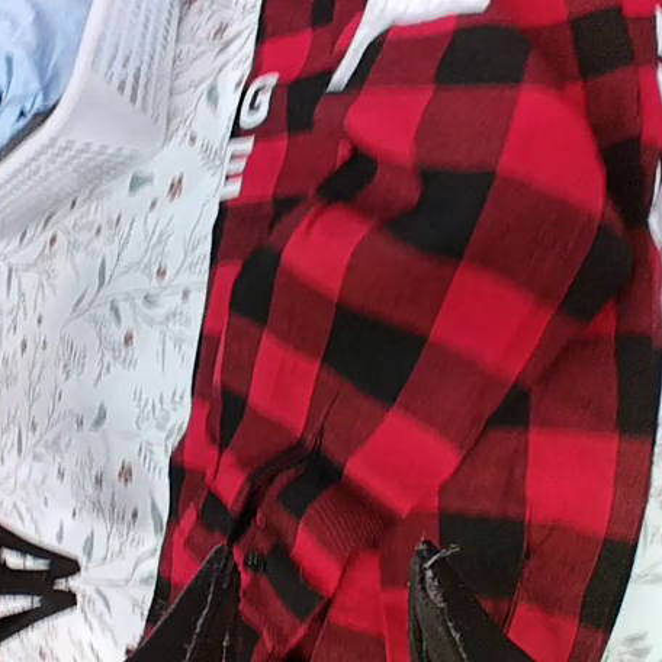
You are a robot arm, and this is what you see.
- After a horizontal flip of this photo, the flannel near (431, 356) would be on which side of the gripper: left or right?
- left
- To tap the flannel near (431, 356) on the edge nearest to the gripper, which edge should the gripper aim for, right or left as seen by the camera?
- left
